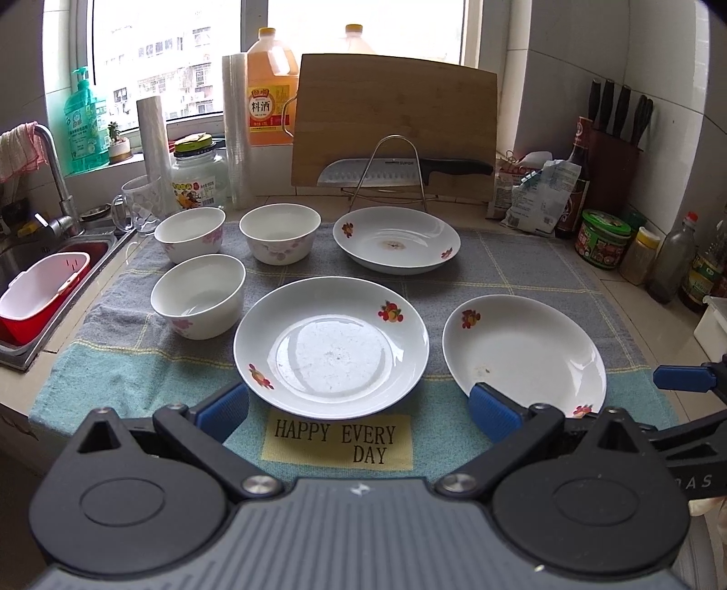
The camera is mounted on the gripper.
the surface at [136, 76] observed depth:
55.8 cm
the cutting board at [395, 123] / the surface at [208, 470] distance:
55.8 cm
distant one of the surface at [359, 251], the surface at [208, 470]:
The surface at [359, 251]
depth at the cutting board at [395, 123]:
50.2 cm
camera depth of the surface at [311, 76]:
47.7 cm
